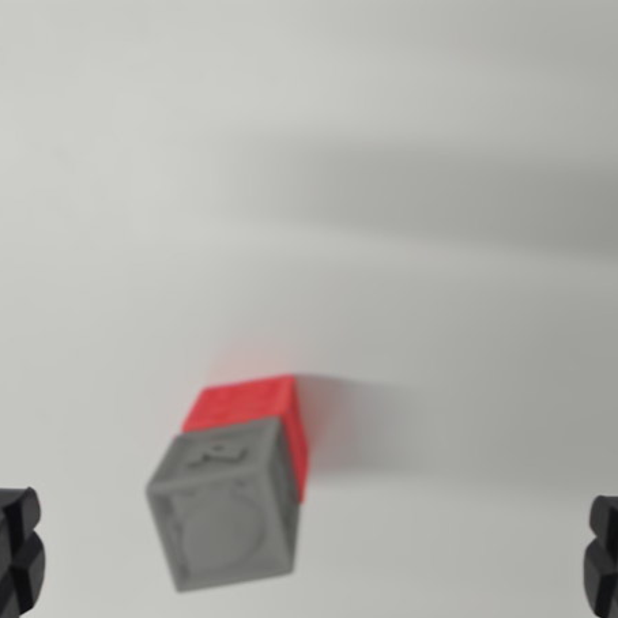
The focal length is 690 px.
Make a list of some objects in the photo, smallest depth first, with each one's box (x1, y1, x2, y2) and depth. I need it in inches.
1. gray cube: [147, 418, 299, 591], 11.7 in
2. red cube: [182, 376, 309, 502], 14.4 in

